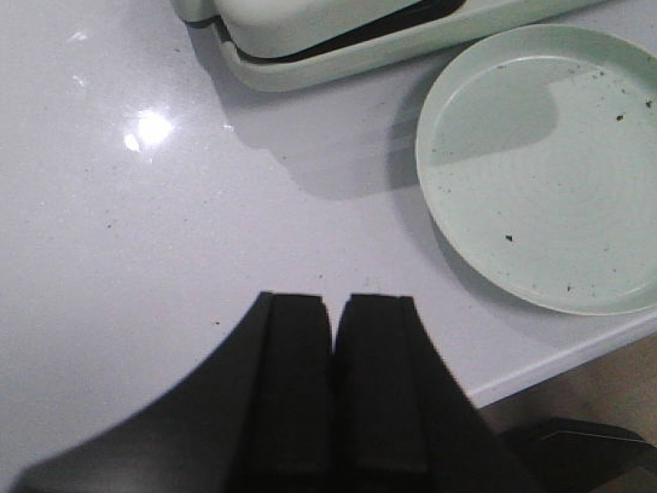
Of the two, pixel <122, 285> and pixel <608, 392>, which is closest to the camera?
Pixel <122, 285>.
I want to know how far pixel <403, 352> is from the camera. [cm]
9.6 centimeters.
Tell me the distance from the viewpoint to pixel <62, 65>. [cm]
37.7 centimeters.
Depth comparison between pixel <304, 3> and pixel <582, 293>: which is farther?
Pixel <582, 293>.
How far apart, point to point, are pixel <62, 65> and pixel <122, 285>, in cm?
15.3 centimeters.
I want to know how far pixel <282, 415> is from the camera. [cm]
8.2 centimeters.
